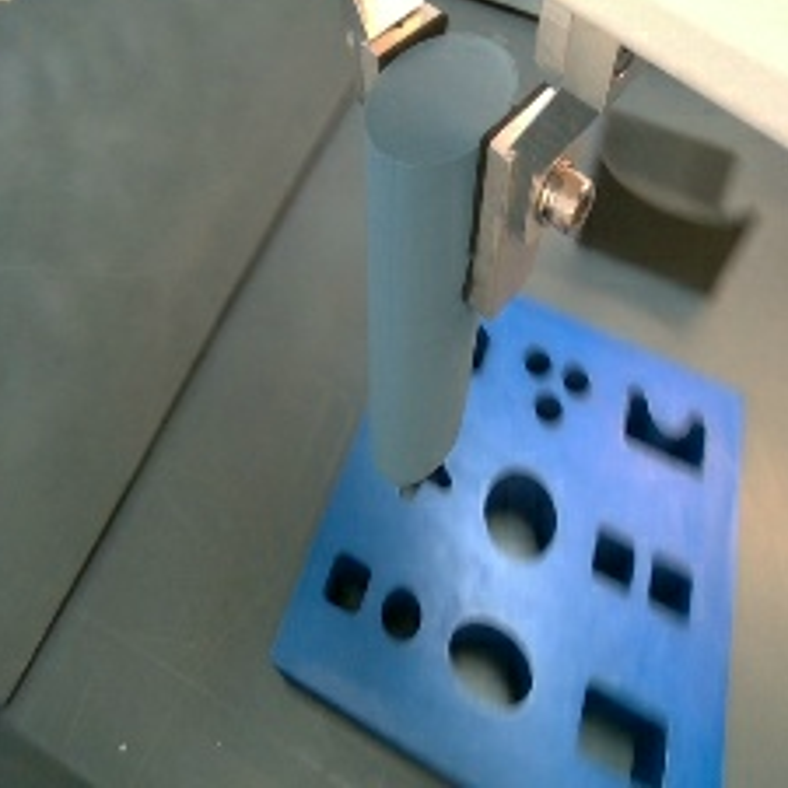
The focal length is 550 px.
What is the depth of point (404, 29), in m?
0.134
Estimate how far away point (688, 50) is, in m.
0.067
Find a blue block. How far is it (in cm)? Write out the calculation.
Location: (558, 611)
Endpoints: (319, 534), (732, 556)
Size in pixels = √((732 - 319)² + (556 - 534)²) = 414 px
Real size ≈ 23.8 cm
Depth = focal length · real size / size in pixels = 550 · 23.8 / 414 = 31.6 cm
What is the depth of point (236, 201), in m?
0.451
